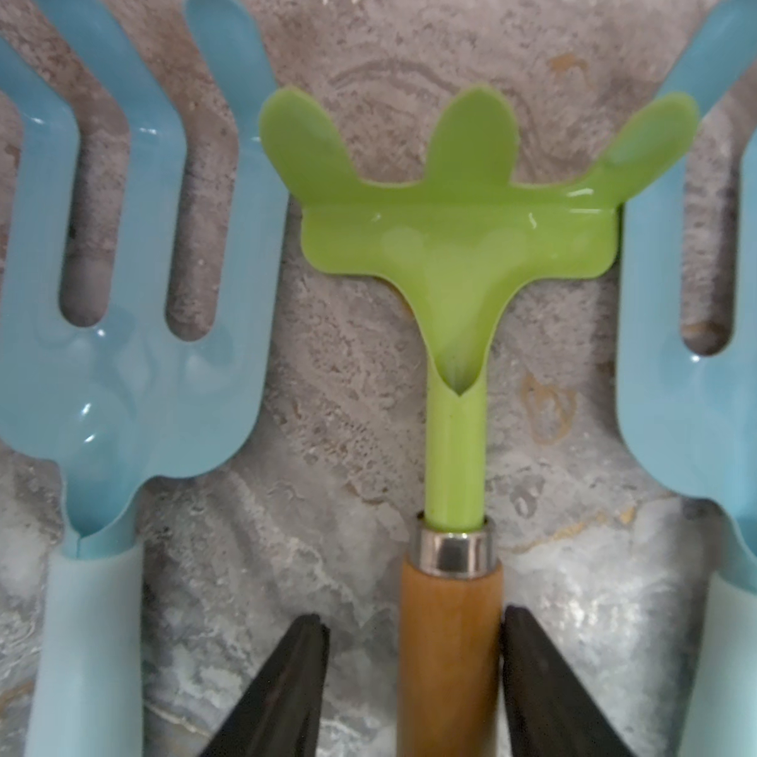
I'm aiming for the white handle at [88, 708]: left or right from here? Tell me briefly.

For the white handle at [88, 708], it's left.

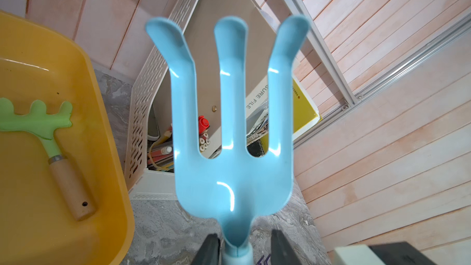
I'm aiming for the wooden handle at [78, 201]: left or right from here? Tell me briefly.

For the wooden handle, it's left.

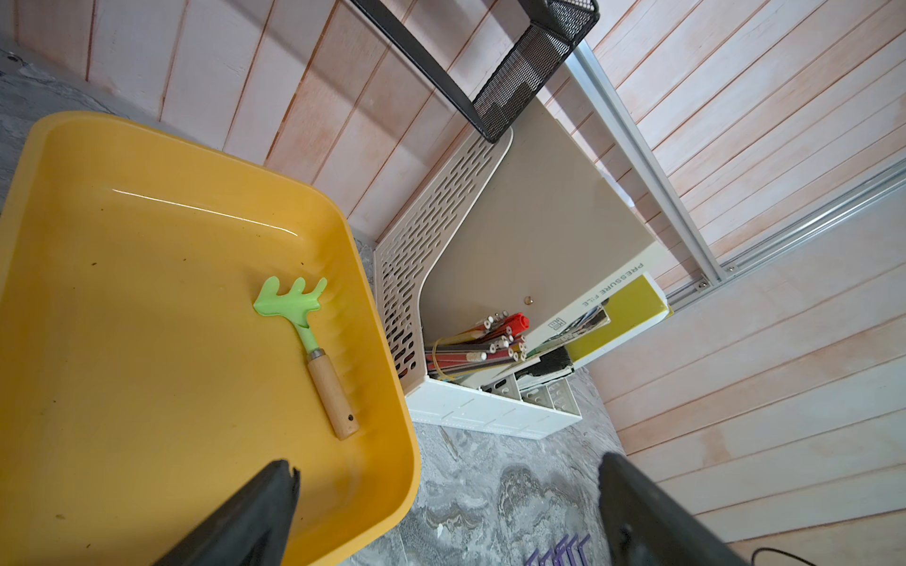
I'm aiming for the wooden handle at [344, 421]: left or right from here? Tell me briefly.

For the wooden handle, it's left.

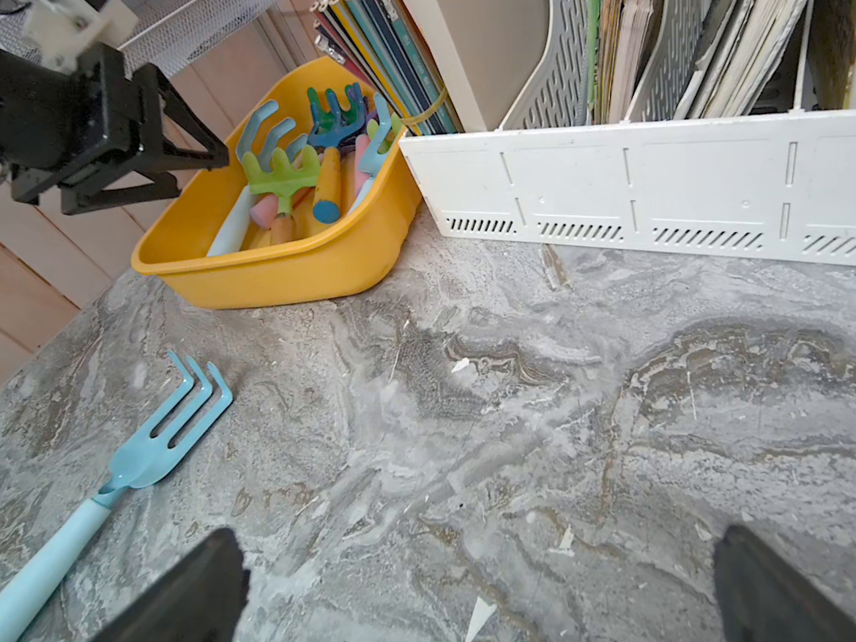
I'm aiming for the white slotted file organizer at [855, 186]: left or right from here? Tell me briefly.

For the white slotted file organizer at [855, 186], it's right.

